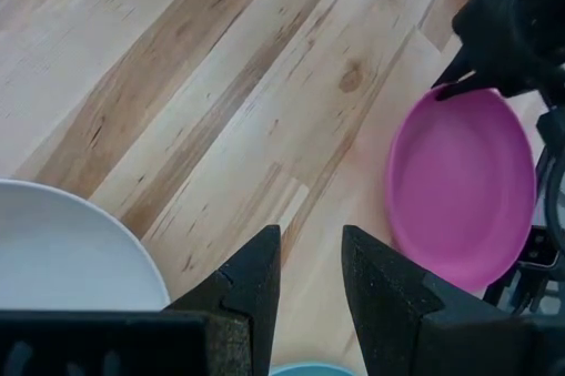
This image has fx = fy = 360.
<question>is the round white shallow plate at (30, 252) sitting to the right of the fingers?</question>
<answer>no</answer>
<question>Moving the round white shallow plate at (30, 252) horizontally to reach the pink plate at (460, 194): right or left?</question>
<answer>right</answer>
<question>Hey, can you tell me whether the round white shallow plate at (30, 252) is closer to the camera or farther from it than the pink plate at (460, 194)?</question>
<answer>closer</answer>
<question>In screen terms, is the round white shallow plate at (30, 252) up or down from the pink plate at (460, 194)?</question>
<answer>down</answer>
